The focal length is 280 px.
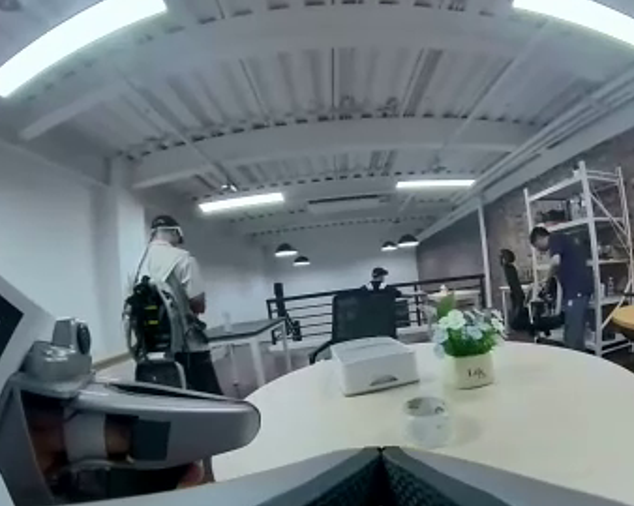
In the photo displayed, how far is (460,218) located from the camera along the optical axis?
4673 mm

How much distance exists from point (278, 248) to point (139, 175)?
241.5cm

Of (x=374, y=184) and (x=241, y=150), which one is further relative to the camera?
(x=374, y=184)

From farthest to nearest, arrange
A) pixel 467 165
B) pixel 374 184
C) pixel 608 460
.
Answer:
pixel 374 184
pixel 467 165
pixel 608 460

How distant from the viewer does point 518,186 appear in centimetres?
360.3

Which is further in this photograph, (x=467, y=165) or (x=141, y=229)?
(x=467, y=165)

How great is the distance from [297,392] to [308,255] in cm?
435.6

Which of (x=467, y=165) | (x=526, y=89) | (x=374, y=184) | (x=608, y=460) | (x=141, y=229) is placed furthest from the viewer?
(x=374, y=184)

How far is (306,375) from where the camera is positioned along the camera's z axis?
842 millimetres

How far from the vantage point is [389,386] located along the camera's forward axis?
617mm

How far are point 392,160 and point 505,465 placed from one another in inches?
175.84

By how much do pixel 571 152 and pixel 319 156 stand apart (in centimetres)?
329.0

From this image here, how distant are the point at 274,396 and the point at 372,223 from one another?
14.914 ft

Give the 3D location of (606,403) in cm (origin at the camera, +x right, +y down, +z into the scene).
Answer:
(50.8, 25.1, 28.8)

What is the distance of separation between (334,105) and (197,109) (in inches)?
55.10

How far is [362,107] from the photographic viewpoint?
10.074ft

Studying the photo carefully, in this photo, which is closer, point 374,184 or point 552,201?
point 552,201

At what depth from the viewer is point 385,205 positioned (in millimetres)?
4947

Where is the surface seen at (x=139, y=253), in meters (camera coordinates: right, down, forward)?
(-2.212, -0.053, 3.443)

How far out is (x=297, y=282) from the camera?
16.448 feet

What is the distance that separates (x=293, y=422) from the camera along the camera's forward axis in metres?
0.516

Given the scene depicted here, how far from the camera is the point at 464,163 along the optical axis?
160.93 inches

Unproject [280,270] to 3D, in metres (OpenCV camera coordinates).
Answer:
(-0.646, 0.304, 5.075)
